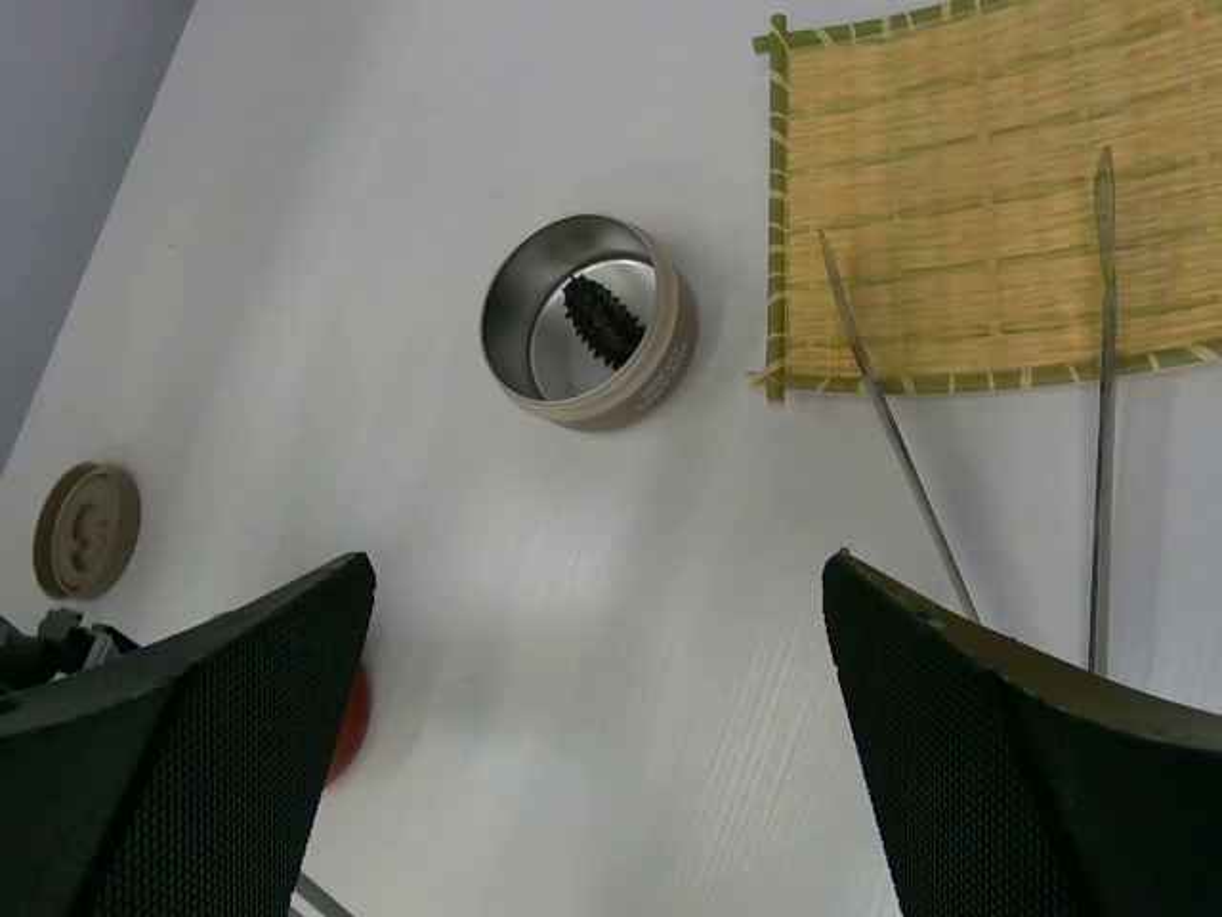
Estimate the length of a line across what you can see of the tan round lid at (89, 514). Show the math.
Actual span ≈ 11.1 cm
Endpoints: (76, 597), (98, 465)
Span in the image = √((98 - 76)² + (597 - 465)²) = 134 px
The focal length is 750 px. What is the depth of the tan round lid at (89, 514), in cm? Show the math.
Depth = focal length × actual span / span in the image = 750 × 11.1 / 134 = 62.1 cm
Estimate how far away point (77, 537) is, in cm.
63.4
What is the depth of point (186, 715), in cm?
8.3
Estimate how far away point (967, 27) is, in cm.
38.0
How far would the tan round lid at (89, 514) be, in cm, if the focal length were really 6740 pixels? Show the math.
Depth = focal length × actual span / span in the image = 6740 × 11.1 / 134 = 558.3 cm
